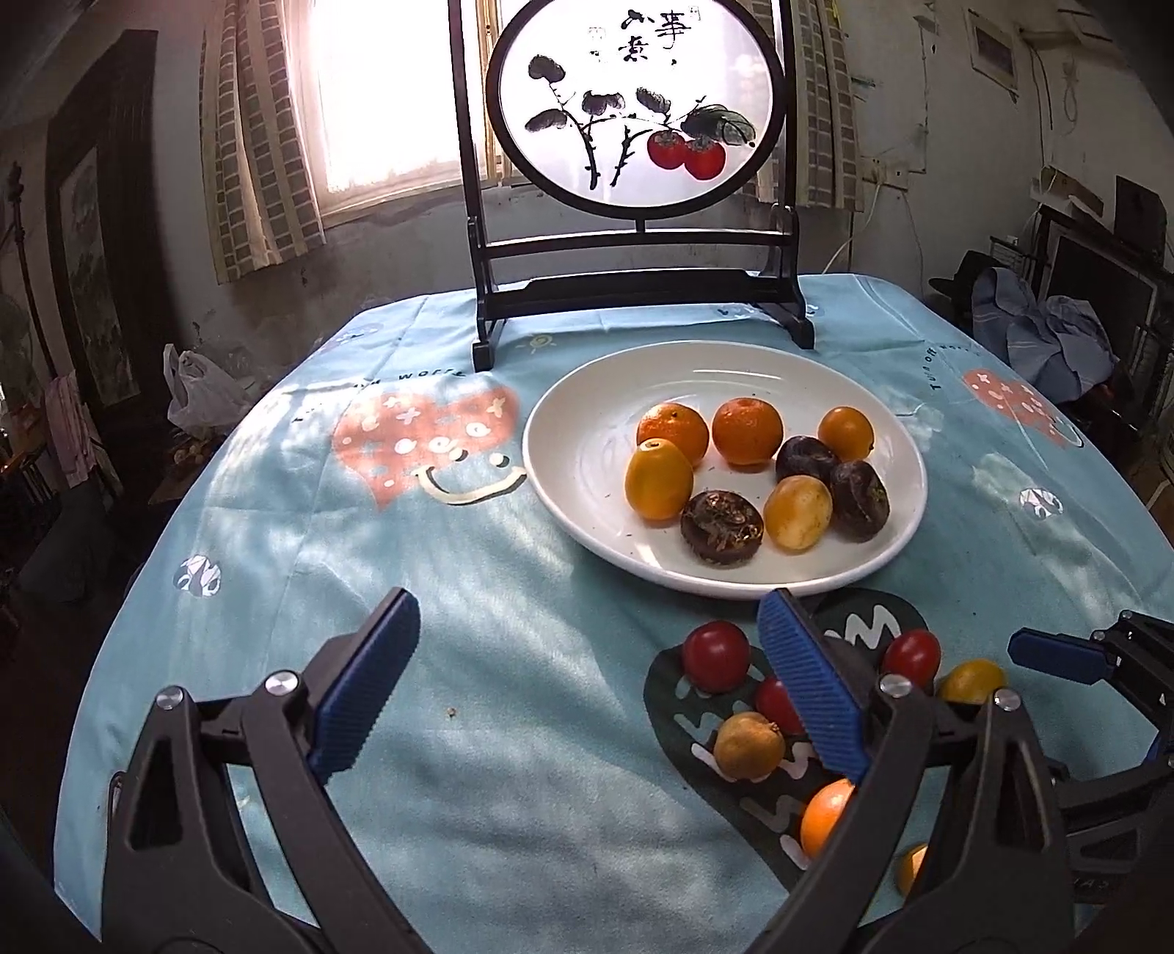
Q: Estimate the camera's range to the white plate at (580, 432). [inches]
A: Along the camera's viewing axis, the white plate at (580, 432) is 12.2 inches out.
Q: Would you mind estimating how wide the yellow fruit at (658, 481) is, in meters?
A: Measured across, the yellow fruit at (658, 481) comes to 0.035 meters.
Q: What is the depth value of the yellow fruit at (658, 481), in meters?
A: The distance from the camera to the yellow fruit at (658, 481) is 0.229 meters.
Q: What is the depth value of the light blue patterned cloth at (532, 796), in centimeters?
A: The camera sees the light blue patterned cloth at (532, 796) at a depth of 14.1 centimeters.
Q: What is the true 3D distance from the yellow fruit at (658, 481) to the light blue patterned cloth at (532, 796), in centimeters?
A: The vector from the yellow fruit at (658, 481) to the light blue patterned cloth at (532, 796) has a length of 16.1 centimeters.
